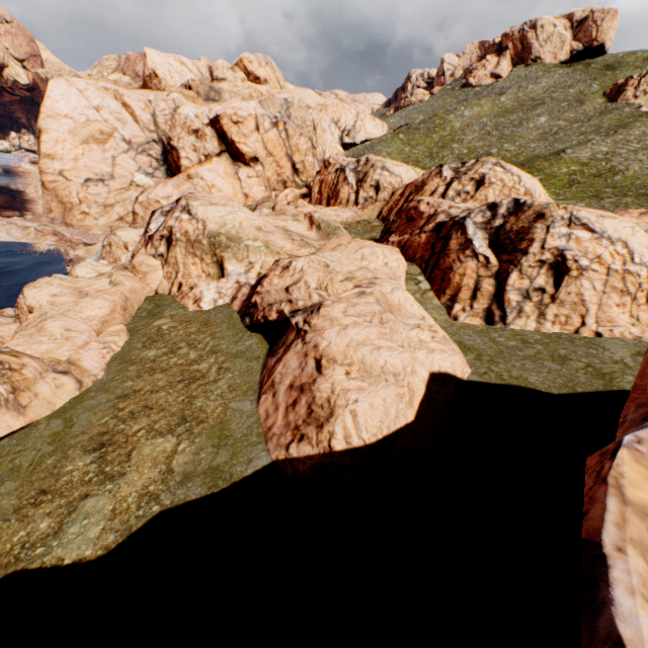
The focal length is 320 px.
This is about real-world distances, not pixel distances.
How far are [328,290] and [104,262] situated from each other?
86.3 ft

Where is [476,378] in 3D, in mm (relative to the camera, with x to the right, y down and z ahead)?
(6797, 2416, 14453)

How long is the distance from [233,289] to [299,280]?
693 cm

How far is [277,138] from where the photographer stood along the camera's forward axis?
187 ft

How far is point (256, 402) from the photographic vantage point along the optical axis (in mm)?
14250

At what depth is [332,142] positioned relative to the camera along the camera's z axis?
6900 centimetres

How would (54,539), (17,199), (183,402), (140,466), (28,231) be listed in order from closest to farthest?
1. (54,539)
2. (140,466)
3. (183,402)
4. (28,231)
5. (17,199)

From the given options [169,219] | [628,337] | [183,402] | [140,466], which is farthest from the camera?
[169,219]

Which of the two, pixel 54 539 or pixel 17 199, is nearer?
pixel 54 539

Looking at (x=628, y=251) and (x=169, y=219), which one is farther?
(x=169, y=219)

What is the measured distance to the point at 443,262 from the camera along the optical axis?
2095cm

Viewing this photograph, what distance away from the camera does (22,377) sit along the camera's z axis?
45.4 ft

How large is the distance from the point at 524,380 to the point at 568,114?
260 ft

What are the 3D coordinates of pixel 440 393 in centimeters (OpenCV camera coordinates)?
(472, 280, 1307)

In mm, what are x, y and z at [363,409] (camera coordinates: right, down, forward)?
(1370, 2932, 11102)

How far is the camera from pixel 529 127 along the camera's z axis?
65875 mm

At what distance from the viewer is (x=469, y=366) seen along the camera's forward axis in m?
15.3

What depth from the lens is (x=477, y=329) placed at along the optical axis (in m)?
18.2

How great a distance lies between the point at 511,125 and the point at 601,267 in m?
69.5

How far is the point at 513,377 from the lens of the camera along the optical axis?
14289mm

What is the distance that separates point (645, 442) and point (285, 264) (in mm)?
16877

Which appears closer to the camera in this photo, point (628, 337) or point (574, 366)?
point (574, 366)

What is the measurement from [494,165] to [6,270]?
4720 cm
